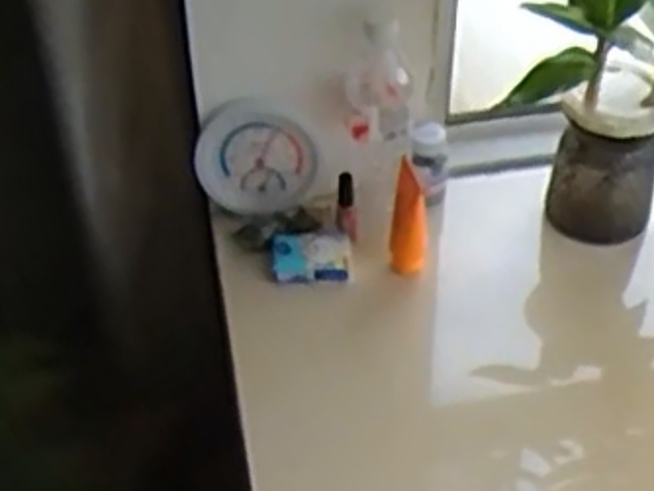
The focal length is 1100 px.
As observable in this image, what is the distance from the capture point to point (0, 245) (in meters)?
1.40

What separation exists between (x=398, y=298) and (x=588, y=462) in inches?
18.47

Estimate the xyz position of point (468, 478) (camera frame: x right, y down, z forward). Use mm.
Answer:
(182, 299, 1408)

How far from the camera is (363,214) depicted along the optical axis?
43.40 inches

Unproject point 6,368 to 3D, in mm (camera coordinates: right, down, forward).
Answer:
(-301, 116, 1041)

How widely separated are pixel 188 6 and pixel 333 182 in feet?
0.73

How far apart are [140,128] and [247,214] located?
0.26 m

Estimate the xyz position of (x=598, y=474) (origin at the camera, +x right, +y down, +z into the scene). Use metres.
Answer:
(0.334, 0.282, 1.350)

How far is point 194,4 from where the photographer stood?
1.07m

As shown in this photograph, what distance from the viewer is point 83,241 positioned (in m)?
1.41

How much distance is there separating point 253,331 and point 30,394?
0.731 ft

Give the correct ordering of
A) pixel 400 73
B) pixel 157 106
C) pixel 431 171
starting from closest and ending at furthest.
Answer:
pixel 400 73 < pixel 431 171 < pixel 157 106

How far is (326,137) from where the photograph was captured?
108.6cm

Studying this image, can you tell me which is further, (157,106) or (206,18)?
(157,106)

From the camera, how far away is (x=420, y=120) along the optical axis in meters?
1.11

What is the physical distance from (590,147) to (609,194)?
50 millimetres

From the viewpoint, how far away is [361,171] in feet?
3.56

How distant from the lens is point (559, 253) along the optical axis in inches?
45.89

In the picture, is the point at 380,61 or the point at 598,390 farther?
the point at 598,390

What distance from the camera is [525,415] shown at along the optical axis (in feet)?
4.53

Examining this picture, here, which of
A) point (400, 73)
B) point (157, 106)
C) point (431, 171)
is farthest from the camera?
point (157, 106)

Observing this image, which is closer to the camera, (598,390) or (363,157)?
(363,157)

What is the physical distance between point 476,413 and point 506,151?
0.38 meters
